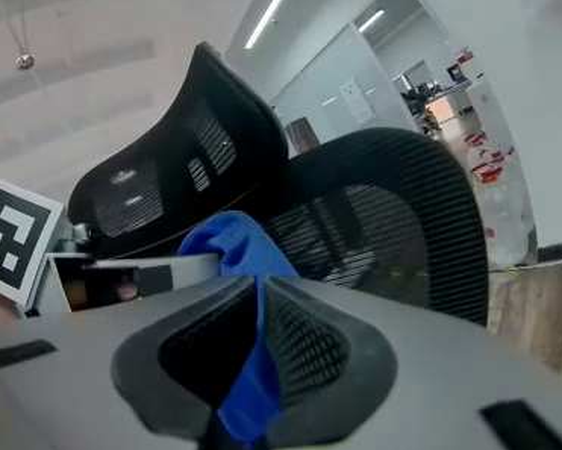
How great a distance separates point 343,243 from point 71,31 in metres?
3.571

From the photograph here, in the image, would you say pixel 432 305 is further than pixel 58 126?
No

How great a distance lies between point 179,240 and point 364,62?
3425 millimetres

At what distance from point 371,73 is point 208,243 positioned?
3412 millimetres

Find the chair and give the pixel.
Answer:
[376,203]

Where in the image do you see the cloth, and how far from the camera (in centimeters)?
(237, 252), 15.5 centimeters

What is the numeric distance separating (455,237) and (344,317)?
0.115 meters

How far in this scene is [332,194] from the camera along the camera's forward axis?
0.598ft

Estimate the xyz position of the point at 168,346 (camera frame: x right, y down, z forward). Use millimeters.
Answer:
(-33, 39, 65)

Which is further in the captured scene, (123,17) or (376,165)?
(123,17)

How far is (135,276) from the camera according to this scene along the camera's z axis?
0.133 metres

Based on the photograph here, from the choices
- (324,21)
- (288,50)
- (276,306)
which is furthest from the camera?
(288,50)

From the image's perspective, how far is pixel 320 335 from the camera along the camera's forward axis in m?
0.077

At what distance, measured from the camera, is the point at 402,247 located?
0.555 feet

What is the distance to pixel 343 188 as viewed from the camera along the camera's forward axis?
17.7cm

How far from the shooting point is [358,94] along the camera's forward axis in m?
2.910

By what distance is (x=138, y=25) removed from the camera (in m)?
1.961

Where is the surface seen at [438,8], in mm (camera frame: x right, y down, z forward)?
(1800, -2156, 1508)

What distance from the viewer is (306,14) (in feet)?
8.349
